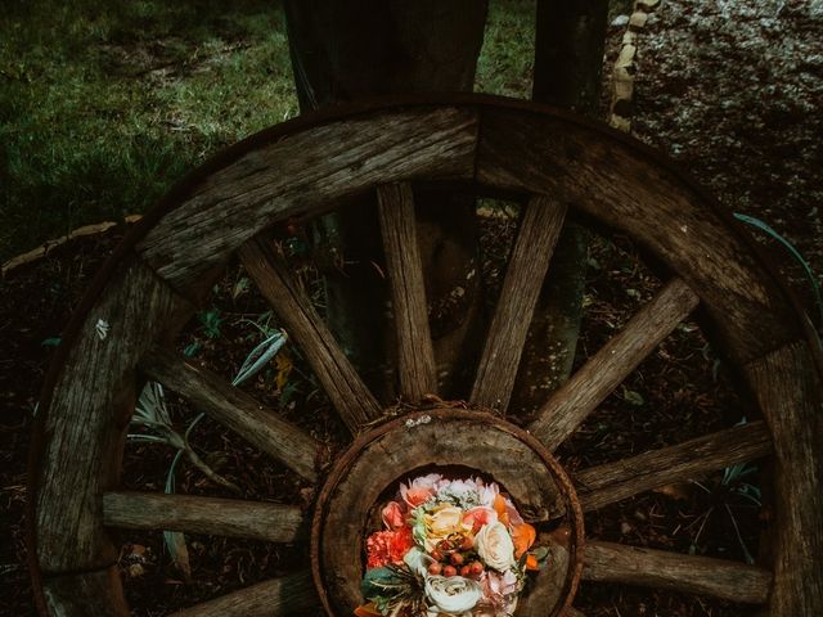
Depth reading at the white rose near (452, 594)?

Roughly 1063 millimeters

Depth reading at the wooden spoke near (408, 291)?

Roughly 1202 millimeters

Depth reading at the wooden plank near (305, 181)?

Roughly 1161 millimeters

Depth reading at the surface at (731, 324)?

Roughly 1194 millimeters

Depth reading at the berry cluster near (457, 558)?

Roughly 1080 millimeters

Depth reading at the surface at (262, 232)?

Roughly 1172 millimeters

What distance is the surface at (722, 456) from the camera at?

Roughly 1201 millimeters

